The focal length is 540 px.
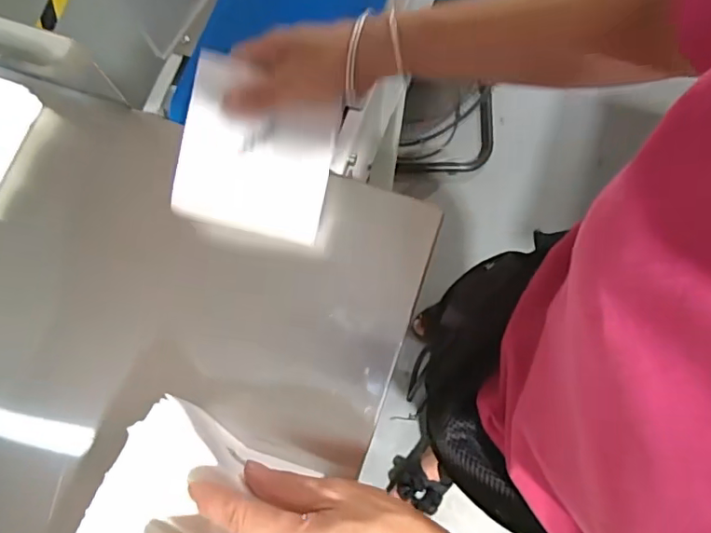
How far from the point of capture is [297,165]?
0.439 meters

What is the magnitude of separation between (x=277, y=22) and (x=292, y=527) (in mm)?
622

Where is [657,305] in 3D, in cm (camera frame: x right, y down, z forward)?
(11.4, 1.5, 20.5)

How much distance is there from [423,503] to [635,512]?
40.75 inches

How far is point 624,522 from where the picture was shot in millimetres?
214

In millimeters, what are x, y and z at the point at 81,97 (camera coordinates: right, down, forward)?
(-254, -157, 494)

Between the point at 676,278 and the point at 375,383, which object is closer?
the point at 676,278

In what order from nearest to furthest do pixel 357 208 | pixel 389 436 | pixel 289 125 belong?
pixel 289 125
pixel 357 208
pixel 389 436

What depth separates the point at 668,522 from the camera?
7.74 inches

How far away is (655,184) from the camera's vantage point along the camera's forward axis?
0.211 metres

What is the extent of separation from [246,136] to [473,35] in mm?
186

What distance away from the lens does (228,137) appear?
1.392 ft

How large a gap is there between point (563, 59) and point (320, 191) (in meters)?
0.208

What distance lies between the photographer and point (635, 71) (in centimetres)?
38.6

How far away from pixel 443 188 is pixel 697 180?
1.220m

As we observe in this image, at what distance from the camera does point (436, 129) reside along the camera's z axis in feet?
4.208

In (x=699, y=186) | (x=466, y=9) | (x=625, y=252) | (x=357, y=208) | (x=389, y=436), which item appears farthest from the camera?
(x=389, y=436)

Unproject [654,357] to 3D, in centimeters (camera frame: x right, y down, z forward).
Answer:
(11.3, 3.4, 20.5)

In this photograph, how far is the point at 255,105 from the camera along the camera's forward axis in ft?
1.371

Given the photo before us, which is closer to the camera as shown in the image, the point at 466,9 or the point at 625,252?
the point at 625,252

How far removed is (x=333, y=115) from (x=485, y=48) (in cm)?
12.3

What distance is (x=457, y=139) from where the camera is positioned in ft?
4.319

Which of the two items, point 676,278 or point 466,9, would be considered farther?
point 466,9
